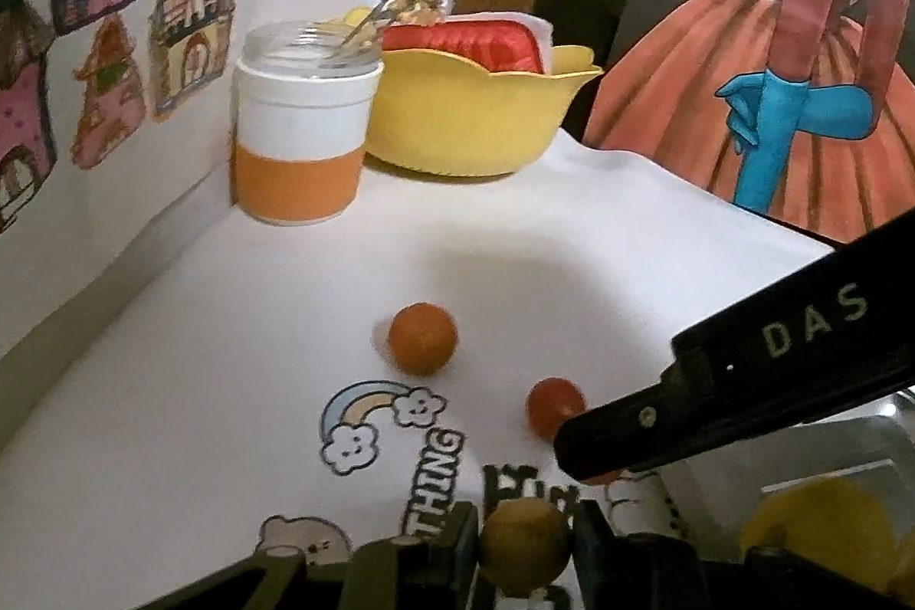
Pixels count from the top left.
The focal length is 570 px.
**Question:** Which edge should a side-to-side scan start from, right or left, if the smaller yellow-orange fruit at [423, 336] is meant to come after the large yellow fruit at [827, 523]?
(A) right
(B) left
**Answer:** (A) right

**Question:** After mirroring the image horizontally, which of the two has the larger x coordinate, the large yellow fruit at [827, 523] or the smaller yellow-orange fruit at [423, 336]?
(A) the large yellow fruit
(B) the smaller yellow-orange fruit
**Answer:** (B) the smaller yellow-orange fruit

